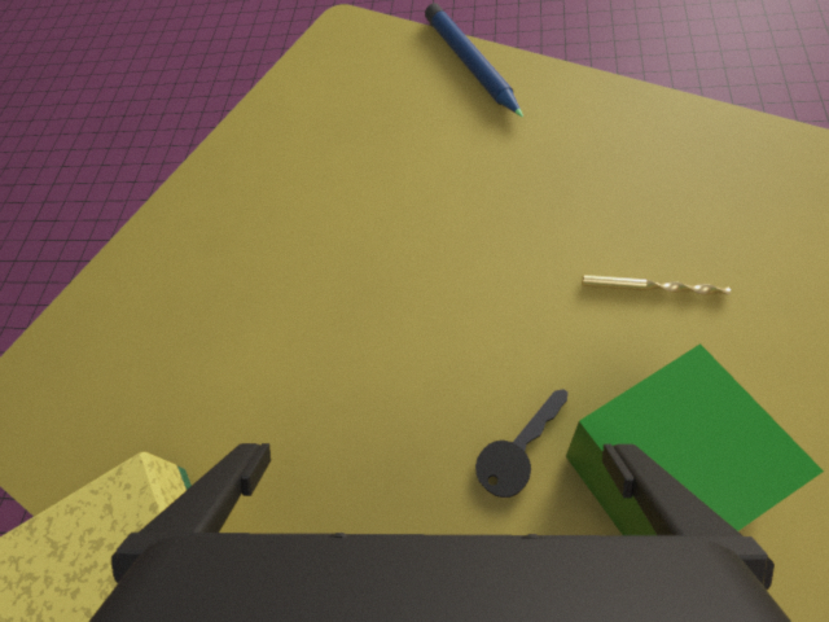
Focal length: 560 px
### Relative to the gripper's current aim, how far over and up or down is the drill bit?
0.092 meters right and 0.028 meters up

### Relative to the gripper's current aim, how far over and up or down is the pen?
0.020 meters right and 0.137 meters up

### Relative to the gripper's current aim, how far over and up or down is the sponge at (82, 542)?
0.123 meters left and 0.051 meters down

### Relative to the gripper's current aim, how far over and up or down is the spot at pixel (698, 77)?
0.139 meters right and 0.124 meters up

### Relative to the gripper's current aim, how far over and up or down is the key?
0.031 meters right and 0.030 meters down

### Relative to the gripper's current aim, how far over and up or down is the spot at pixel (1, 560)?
0.152 meters left and 0.058 meters down

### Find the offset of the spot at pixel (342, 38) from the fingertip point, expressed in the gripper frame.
0.059 meters left, 0.158 meters up and 0.243 meters forward

